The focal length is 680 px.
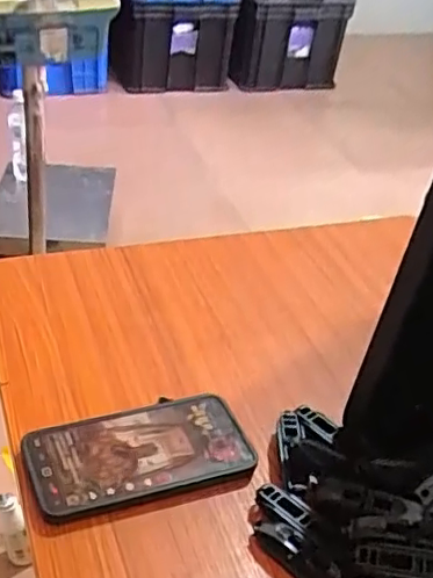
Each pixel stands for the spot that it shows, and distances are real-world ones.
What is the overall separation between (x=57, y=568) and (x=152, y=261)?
0.35 m

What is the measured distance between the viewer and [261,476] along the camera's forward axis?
485 mm

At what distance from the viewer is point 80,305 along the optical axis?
0.65 m

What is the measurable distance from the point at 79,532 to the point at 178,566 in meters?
0.07

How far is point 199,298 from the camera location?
644mm

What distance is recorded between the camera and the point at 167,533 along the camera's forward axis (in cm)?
43.4

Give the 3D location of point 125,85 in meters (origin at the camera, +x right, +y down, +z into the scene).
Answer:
(-0.367, -0.766, 2.870)

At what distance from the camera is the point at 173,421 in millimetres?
508

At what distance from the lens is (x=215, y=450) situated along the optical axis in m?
0.49

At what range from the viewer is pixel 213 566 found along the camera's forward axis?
42.1 centimetres

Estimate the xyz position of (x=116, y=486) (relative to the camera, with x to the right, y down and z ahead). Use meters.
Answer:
(-0.068, 0.136, 0.448)

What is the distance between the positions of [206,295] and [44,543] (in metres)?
0.29

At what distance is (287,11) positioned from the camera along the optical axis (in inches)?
109.42

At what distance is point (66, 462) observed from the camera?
0.46 metres

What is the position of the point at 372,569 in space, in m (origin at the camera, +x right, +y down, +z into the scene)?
(0.094, 0.169, 0.396)

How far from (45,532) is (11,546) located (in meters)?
0.70
